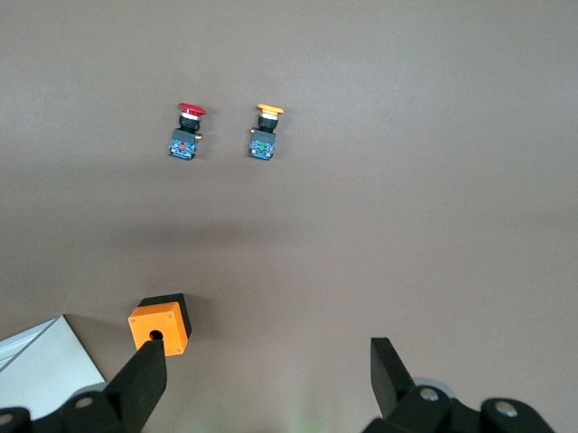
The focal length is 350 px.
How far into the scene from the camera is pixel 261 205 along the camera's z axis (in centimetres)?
56.5

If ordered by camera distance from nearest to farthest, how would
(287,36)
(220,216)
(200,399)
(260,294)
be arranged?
(287,36) < (220,216) < (260,294) < (200,399)

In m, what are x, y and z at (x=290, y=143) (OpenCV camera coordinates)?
(-0.001, -0.115, 0.542)

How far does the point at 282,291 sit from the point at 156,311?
0.673 feet

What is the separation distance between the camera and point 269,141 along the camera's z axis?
513 millimetres

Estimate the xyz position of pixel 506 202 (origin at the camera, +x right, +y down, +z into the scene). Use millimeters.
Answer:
(360, -26, 580)

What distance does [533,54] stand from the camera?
1.713ft

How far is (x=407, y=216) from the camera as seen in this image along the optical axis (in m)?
0.579

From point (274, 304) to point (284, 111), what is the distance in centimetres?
32.4

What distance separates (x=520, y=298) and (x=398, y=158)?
35.1cm

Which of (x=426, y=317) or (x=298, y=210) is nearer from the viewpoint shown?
(x=298, y=210)

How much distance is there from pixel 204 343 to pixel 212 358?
0.035m

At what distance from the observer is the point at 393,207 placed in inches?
22.62

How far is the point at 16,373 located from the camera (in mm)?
470

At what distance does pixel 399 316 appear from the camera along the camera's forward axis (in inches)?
24.67

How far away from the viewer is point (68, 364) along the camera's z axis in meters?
0.560
